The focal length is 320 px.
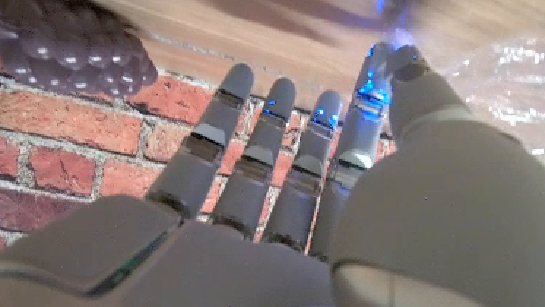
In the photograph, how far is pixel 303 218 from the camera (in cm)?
11.5

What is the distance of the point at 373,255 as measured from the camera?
0.157 feet

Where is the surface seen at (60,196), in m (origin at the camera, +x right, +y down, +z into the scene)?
(-0.314, 0.061, 0.526)

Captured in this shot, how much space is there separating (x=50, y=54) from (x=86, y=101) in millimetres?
339

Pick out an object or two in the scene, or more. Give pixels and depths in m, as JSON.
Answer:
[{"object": "grapes", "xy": [62, 38], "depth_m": 0.213}]

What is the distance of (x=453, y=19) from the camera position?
11.5 centimetres

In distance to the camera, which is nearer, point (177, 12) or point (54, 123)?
point (177, 12)

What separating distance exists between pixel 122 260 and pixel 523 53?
14.6 cm

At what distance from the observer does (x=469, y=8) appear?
0.341 ft

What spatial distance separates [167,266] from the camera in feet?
0.216

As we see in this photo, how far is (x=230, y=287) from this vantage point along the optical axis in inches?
2.54

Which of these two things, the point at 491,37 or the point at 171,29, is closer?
the point at 491,37

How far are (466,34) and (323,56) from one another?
99mm

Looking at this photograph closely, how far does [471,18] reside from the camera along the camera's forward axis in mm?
110

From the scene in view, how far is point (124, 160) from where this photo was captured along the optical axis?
539mm

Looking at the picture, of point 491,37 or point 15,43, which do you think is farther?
point 15,43

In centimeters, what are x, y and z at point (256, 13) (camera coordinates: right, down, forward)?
(-0.7, -6.5, 16.8)

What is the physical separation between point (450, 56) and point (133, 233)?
14.5 centimetres
